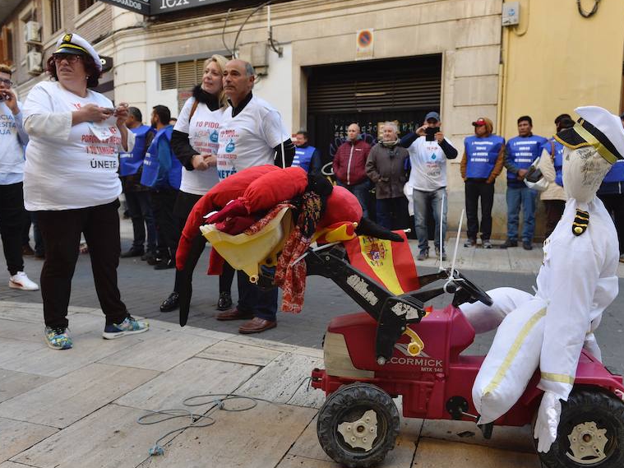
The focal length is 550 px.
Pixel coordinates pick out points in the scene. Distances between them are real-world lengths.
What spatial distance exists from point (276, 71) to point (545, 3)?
210 inches

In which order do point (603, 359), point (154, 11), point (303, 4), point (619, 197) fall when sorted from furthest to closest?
point (154, 11), point (303, 4), point (619, 197), point (603, 359)

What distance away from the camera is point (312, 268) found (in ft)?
7.89

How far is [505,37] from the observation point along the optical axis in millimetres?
9167

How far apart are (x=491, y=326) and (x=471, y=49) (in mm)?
7879

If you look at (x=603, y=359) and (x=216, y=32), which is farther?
(x=216, y=32)

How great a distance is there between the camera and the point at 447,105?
32.0 ft

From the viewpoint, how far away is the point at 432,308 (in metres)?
2.53

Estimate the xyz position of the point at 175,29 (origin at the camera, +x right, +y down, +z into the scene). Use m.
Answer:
(-3.19, -4.80, 13.07)

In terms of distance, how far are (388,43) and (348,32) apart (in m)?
0.87

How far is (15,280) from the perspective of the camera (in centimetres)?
579

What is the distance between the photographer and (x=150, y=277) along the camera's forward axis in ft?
21.6

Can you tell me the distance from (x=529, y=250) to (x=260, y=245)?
6897 millimetres

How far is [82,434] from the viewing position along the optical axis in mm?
2609

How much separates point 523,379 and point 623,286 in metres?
4.57

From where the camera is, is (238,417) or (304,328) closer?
(238,417)

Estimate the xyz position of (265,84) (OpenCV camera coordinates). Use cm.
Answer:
(-100, -319, 1183)

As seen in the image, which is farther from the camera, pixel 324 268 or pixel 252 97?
pixel 252 97

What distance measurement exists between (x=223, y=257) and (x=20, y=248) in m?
4.27

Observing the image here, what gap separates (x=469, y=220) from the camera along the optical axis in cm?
885

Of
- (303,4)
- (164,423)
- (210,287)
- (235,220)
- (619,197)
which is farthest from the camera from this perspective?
(303,4)

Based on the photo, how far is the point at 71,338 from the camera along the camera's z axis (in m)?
3.97

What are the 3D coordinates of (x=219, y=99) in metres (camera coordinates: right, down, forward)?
(-0.79, -1.16, 4.77)
